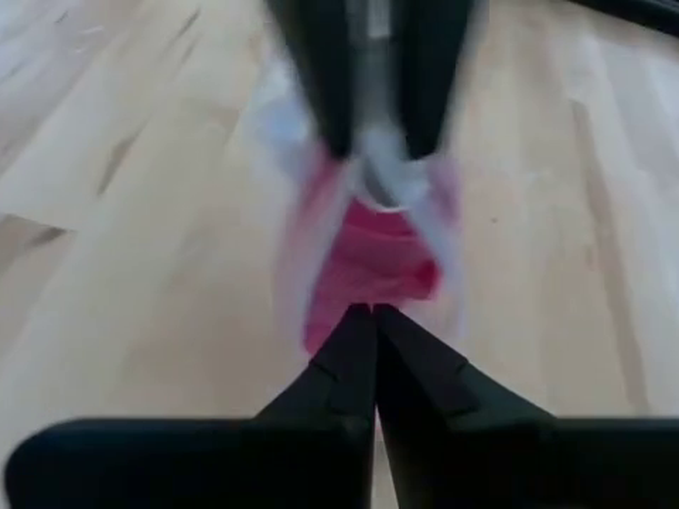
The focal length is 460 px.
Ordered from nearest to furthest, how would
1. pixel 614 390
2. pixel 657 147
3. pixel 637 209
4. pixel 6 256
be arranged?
pixel 6 256
pixel 614 390
pixel 637 209
pixel 657 147

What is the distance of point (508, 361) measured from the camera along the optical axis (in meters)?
0.214

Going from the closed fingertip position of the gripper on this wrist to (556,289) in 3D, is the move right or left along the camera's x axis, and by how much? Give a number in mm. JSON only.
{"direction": "right", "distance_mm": 107}

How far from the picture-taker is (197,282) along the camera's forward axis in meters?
0.198

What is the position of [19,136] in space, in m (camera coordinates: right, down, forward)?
(-0.156, -0.057, 0.216)

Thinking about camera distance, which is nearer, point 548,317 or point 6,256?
point 6,256

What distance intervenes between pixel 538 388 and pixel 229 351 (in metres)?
0.139

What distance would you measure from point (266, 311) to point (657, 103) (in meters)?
0.371

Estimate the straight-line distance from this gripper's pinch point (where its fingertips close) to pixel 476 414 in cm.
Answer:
5.2

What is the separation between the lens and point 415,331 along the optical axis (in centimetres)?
8.8

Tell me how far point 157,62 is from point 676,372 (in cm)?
32.9

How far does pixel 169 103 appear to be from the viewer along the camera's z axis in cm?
25.1

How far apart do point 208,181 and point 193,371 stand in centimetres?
9.8

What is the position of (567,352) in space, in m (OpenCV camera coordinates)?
(0.111, 0.048, 0.224)

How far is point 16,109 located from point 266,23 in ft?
0.547

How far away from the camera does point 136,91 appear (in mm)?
250

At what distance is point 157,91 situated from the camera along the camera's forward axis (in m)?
0.254

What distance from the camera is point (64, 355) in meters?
0.169

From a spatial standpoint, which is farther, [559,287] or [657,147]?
[657,147]

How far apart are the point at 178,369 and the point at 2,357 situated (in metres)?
0.063

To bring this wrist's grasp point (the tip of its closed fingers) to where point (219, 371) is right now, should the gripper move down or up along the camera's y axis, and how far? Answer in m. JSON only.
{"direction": "down", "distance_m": 0.028}

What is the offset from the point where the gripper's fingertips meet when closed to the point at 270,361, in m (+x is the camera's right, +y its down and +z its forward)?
(-0.036, 0.026, 0.078)

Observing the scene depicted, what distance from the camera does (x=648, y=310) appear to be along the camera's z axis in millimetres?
251

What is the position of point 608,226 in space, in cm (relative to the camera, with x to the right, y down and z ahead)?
(16.4, -1.7, 28.0)

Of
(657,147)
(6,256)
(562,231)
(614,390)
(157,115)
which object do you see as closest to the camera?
(6,256)

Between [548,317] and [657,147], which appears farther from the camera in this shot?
[657,147]

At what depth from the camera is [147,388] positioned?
17.0 centimetres
